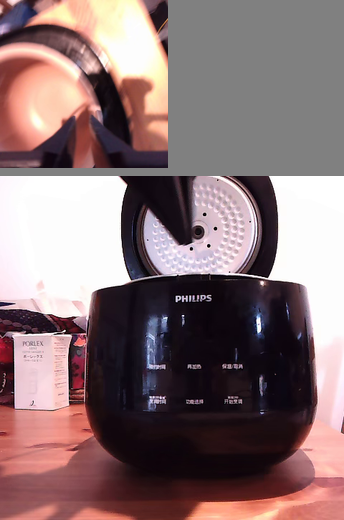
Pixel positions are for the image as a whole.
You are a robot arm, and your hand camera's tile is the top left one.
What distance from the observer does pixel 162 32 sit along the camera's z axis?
29.02 inches

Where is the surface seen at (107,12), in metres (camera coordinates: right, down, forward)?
(0.047, -0.146, 0.329)

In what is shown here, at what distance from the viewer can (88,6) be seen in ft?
1.107

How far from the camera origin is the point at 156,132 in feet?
1.066

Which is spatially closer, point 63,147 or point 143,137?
point 63,147

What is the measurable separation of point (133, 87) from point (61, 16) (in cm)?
21.8

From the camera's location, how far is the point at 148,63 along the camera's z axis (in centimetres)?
31.6

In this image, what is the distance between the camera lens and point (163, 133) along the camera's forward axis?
1.059 feet

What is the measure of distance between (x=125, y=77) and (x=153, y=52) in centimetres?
7.1

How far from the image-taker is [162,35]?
75.4 cm

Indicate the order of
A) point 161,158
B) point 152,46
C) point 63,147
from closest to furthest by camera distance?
point 161,158 < point 63,147 < point 152,46

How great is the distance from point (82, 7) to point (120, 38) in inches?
4.19

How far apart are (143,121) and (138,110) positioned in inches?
0.97

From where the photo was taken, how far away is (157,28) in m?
0.745

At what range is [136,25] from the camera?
1.039 ft

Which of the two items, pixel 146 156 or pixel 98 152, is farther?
pixel 98 152

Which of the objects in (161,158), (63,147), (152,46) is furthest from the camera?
(152,46)

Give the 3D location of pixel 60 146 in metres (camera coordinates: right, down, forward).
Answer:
(-0.013, 0.033, 0.084)

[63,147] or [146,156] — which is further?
[63,147]

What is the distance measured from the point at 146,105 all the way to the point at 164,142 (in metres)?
0.081

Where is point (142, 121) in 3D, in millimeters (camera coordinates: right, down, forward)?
(118, 75, 328)

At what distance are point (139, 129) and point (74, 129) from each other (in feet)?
0.835

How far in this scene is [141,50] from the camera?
317mm
